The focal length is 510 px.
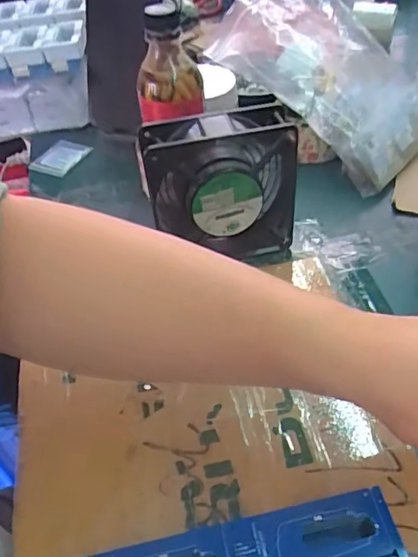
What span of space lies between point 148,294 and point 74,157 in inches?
16.02

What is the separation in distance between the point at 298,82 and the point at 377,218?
0.177 metres

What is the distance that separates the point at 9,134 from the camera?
0.693 m

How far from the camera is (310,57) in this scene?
0.572 meters

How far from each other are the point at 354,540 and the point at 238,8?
517 mm

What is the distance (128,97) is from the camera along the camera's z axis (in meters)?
0.580

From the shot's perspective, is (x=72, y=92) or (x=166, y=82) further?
(x=72, y=92)

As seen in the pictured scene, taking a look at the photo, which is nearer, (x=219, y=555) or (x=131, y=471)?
(x=219, y=555)

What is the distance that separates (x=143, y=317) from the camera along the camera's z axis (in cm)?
29.2

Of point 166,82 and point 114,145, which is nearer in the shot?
point 166,82

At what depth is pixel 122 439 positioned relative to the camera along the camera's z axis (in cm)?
35.0

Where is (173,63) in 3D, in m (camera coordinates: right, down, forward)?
(-0.029, -0.183, 0.484)

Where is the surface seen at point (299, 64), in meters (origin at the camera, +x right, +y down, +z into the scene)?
(0.098, -0.225, 0.583)

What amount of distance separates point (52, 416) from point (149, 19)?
332 mm

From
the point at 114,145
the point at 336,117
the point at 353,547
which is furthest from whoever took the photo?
the point at 114,145

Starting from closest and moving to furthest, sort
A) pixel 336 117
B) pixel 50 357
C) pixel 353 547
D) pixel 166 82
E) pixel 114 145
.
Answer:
pixel 353 547
pixel 50 357
pixel 166 82
pixel 336 117
pixel 114 145

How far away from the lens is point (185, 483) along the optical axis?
0.321 metres

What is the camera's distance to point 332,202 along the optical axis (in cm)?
55.0

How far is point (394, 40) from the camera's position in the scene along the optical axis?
762 mm

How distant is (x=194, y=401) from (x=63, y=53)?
0.423 m

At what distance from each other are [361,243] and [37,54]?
1.310 feet

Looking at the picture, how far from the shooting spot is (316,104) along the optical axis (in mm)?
543

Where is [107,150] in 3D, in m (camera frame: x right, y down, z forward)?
(-0.119, -0.147, 0.649)
